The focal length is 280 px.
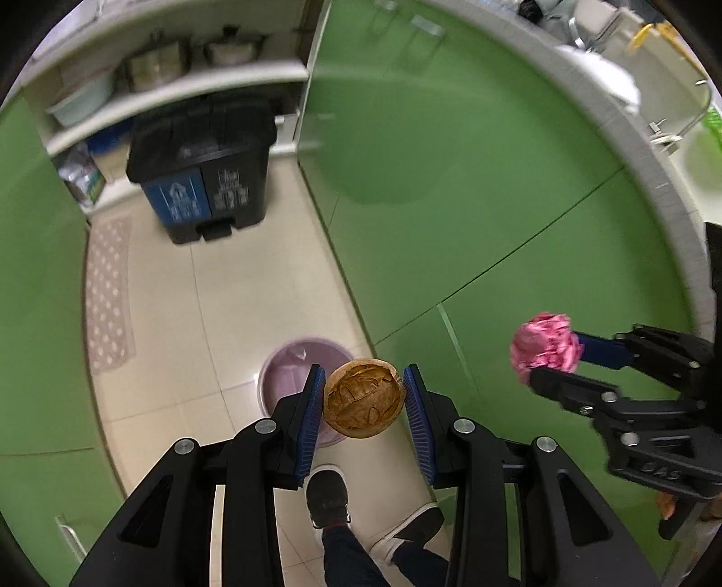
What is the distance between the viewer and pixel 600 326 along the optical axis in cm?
20.3

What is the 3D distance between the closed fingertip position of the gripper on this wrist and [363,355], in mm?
716

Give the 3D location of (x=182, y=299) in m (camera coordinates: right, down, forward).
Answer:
(-0.566, -0.019, 0.728)

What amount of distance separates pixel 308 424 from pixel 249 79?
0.931m

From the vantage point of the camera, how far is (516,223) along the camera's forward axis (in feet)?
0.895

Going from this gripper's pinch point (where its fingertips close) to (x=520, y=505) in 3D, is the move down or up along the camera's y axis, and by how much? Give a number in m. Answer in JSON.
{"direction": "down", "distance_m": 0.025}

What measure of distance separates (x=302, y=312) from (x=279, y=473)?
0.783 metres

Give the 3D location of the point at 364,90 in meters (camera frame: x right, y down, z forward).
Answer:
(0.002, -0.437, 0.439)

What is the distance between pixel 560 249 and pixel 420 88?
0.304 meters

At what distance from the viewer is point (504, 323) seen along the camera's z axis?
336 millimetres

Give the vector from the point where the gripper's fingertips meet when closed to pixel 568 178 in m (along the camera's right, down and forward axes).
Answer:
(0.198, -0.157, 0.061)

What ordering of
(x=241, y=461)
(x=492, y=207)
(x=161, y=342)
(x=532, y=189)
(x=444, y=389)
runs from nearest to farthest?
(x=241, y=461)
(x=532, y=189)
(x=492, y=207)
(x=444, y=389)
(x=161, y=342)

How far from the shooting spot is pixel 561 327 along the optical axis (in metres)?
0.127

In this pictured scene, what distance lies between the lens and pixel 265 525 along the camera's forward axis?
1.69 inches

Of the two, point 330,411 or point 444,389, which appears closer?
point 330,411

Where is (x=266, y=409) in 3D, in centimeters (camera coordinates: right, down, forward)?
(-17.5, 18.6, 45.1)

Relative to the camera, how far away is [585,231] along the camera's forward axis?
7.71 inches

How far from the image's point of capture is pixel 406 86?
0.338m

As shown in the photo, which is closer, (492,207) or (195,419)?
(492,207)

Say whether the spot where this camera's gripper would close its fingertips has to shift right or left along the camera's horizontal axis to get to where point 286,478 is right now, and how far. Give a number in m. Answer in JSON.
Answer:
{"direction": "left", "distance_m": 0.021}

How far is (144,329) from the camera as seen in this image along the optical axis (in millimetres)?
657

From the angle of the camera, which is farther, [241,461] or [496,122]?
[496,122]

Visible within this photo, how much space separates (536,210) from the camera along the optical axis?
0.242 metres

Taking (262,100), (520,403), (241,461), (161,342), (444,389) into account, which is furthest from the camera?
(161,342)

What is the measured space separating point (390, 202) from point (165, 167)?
20.97 inches

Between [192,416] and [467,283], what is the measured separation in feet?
2.517

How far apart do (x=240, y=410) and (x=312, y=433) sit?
2.376 feet
